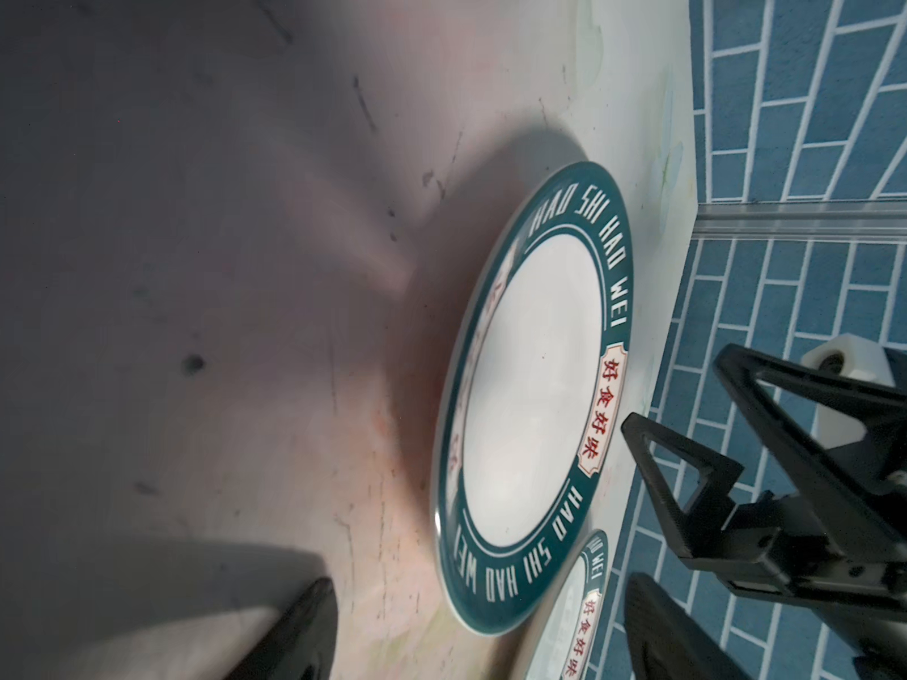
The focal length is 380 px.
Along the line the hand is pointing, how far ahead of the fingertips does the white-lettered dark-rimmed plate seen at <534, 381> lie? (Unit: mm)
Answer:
76 mm.
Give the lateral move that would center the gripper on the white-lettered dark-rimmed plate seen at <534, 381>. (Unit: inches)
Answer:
0.8 in to the right.
